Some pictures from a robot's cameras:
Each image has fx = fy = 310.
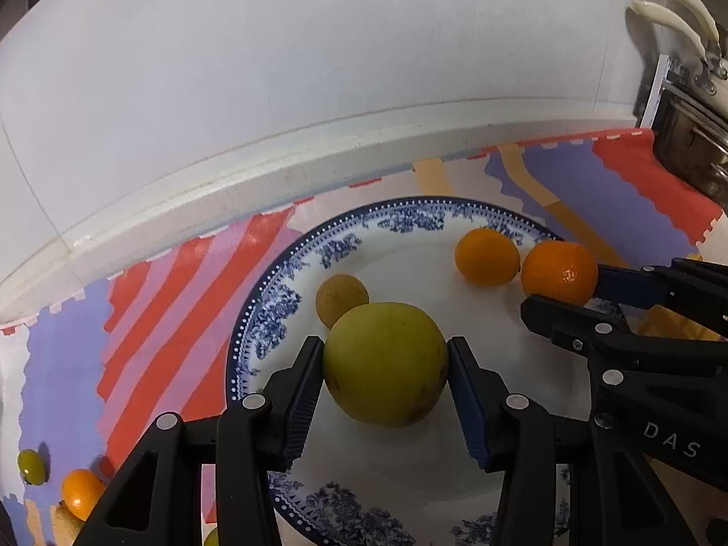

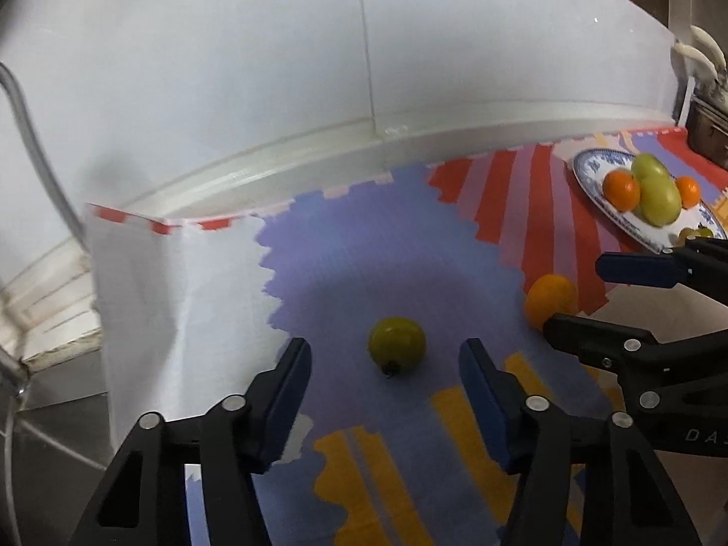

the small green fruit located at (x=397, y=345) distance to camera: 13.8 cm.
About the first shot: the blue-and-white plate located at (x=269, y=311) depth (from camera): 15.8 cm.
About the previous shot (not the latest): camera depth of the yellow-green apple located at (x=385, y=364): 9.2 cm.
